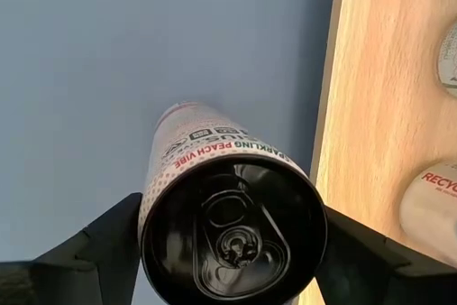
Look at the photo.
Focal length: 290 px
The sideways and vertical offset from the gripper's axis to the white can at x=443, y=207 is 144 millimetres to the right and 35 millimetres down.
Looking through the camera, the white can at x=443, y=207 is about 185 millimetres away.
